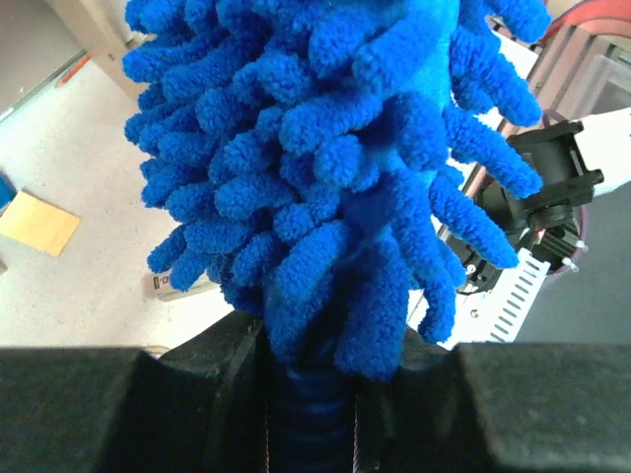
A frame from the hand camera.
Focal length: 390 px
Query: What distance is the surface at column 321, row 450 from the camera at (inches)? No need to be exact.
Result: 4 inches
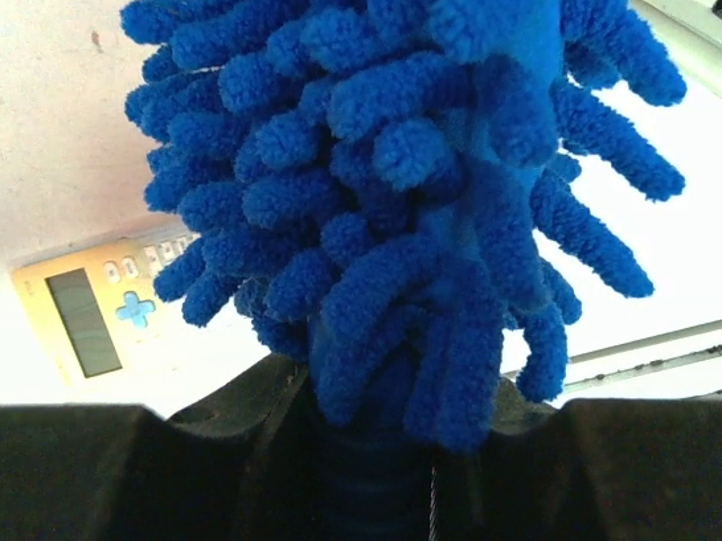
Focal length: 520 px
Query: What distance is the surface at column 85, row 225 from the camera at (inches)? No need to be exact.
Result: 11 inches
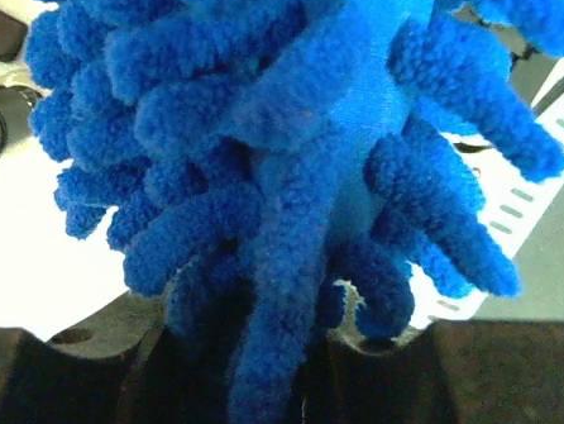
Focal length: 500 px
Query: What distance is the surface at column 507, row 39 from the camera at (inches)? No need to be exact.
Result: 10 inches
